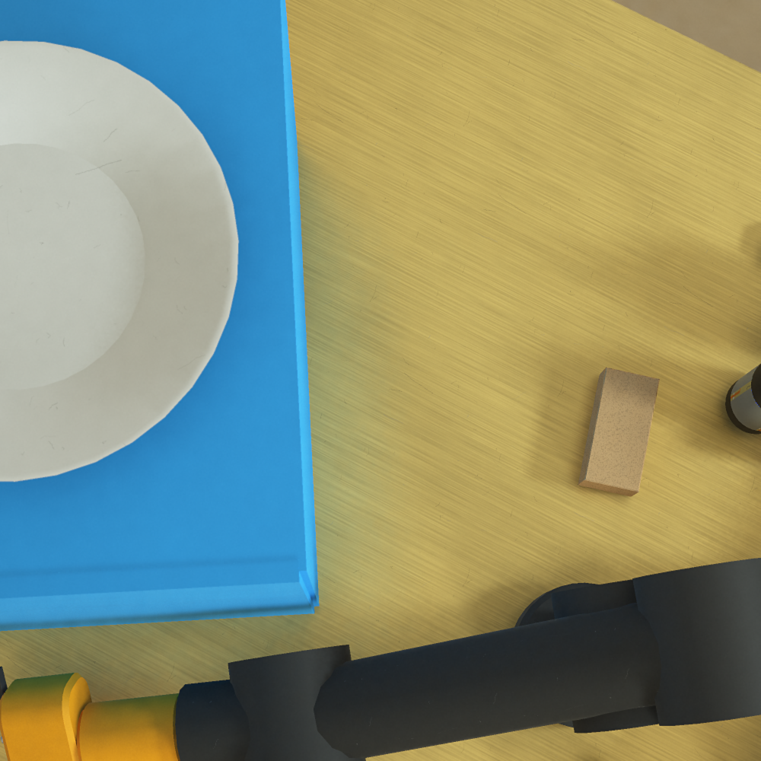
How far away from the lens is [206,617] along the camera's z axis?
3.333 feet

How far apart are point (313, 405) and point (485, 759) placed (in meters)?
0.283

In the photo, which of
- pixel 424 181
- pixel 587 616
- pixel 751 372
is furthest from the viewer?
pixel 424 181

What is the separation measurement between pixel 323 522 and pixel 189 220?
421 millimetres

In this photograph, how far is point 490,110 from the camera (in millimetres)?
1133

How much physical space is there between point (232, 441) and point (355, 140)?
0.493 metres

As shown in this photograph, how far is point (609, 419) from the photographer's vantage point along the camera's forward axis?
1.058 metres

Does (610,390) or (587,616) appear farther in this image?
(610,390)

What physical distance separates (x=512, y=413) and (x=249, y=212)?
0.428 m

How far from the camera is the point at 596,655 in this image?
823 mm

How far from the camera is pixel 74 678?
925mm

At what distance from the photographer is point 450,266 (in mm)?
1108

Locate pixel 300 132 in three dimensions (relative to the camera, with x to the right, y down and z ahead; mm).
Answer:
(-61, -191, 1125)

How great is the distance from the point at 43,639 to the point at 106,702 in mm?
139

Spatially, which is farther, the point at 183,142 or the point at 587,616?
the point at 587,616

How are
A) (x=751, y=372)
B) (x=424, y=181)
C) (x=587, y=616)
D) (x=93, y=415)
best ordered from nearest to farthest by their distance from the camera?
(x=93, y=415), (x=587, y=616), (x=751, y=372), (x=424, y=181)

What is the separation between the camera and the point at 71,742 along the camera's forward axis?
906 millimetres

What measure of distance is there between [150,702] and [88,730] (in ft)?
0.134

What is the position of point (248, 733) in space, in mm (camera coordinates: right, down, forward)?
(-80, 213, 887)

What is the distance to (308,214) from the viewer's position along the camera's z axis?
3.650 ft

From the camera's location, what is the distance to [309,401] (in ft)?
3.547

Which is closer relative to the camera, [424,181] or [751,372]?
[751,372]

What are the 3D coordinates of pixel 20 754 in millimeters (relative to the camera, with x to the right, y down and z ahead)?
(-224, 232, 910)
